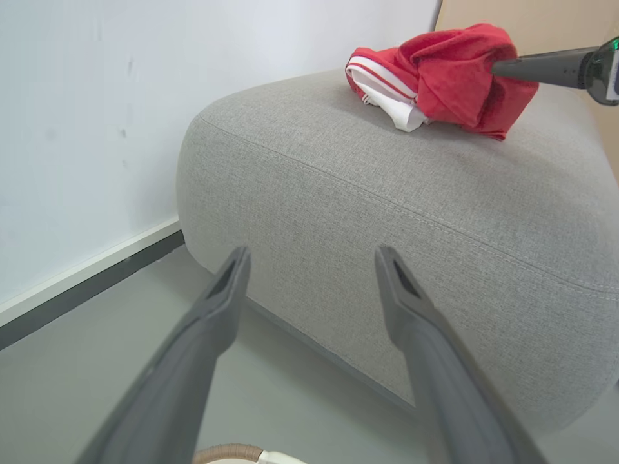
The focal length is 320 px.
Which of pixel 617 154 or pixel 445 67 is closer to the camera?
pixel 445 67

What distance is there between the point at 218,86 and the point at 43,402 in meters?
0.560

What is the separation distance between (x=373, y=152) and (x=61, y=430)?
0.513 m

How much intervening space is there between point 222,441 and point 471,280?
14.55 inches

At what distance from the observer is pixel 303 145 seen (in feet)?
1.129

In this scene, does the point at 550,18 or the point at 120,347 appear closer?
the point at 120,347

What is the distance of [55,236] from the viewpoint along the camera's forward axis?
45.2cm

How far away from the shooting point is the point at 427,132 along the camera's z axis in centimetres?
36.3

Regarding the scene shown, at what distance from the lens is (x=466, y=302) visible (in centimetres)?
27.6

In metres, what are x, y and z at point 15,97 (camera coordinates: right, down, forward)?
(-0.338, -0.156, 0.353)

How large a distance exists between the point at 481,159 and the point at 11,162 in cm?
54.9

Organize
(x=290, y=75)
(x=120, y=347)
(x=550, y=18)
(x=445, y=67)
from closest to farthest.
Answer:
(x=445, y=67) → (x=120, y=347) → (x=290, y=75) → (x=550, y=18)

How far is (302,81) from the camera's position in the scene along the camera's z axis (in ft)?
1.546

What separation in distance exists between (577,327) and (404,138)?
0.239 meters

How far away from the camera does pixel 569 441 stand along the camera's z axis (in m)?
0.446

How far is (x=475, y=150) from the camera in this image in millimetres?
348

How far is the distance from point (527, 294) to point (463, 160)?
149mm

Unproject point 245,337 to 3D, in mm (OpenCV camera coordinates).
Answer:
(-106, 176, 516)

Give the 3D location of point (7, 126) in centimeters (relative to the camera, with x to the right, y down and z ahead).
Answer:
(-35.4, -12.4, 35.8)

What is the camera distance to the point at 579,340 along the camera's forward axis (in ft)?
0.821

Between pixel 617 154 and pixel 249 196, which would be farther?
pixel 617 154

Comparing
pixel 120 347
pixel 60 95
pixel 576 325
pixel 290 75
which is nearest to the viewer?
pixel 576 325

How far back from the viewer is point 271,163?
1.140ft
